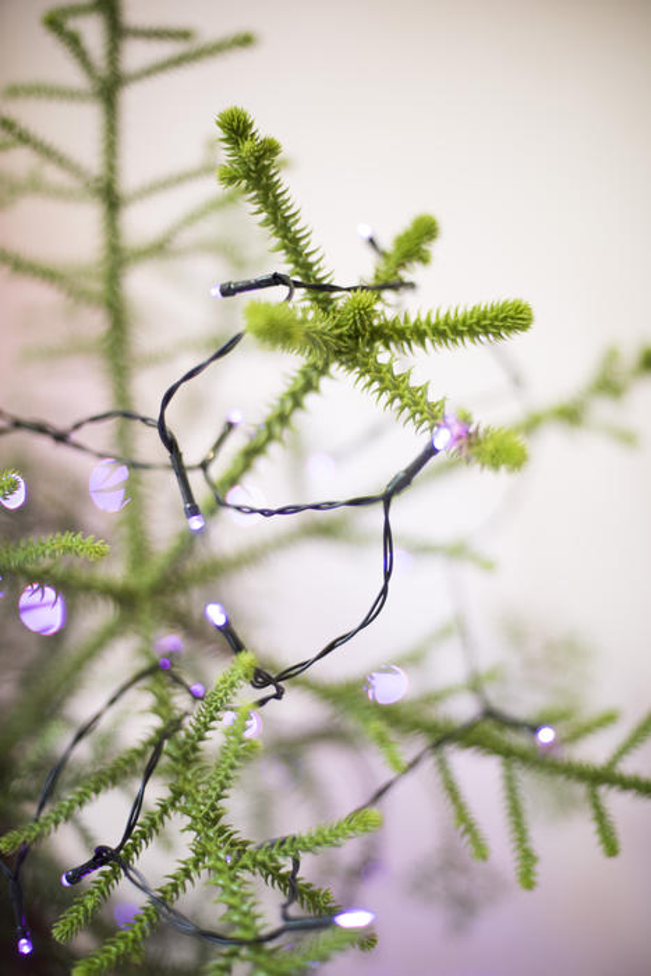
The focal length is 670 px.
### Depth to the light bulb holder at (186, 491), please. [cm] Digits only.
24.2

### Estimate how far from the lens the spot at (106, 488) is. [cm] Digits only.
31.0

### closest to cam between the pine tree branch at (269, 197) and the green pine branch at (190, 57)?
pine tree branch

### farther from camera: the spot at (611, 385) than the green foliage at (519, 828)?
Yes

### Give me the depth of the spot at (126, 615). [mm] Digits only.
334

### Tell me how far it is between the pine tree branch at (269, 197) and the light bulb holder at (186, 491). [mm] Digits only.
103

